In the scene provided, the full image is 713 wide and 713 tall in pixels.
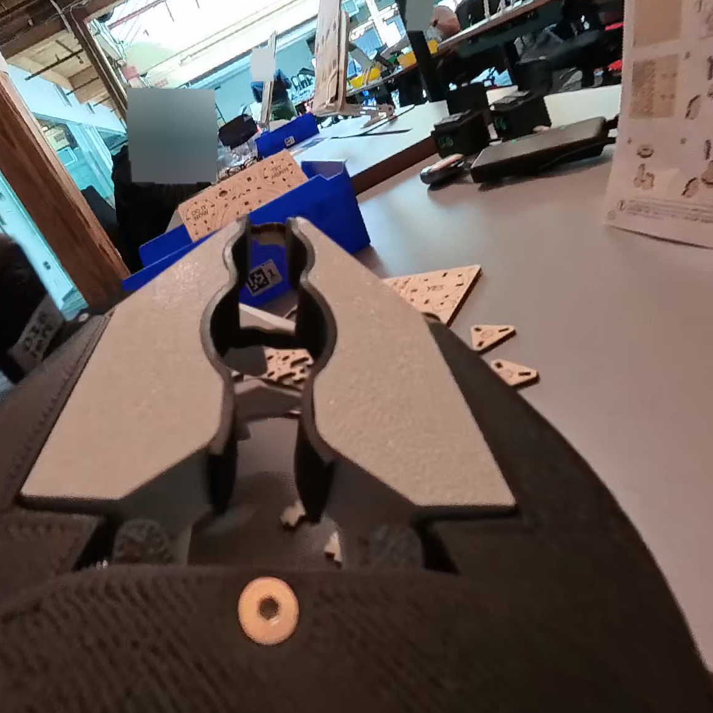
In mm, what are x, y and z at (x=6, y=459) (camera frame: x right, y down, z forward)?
(-48, 14, 65)

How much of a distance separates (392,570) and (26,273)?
0.246 m

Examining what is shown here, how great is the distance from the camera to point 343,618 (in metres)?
0.056

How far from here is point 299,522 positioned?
273 millimetres

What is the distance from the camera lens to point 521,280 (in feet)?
1.262

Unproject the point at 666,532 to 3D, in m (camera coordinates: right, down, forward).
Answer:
(0.103, 0.056, 0.208)

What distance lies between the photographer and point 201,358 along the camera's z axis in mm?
83

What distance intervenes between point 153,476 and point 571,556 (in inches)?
2.03

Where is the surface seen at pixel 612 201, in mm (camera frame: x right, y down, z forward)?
(184, -119, 390)

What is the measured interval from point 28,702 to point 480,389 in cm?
6.8

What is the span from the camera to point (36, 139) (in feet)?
5.130

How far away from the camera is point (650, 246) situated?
35.6 centimetres

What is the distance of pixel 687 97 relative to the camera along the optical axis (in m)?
0.317

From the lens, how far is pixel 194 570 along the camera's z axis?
5.6 cm

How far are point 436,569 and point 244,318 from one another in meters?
0.205

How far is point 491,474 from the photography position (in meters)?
0.075
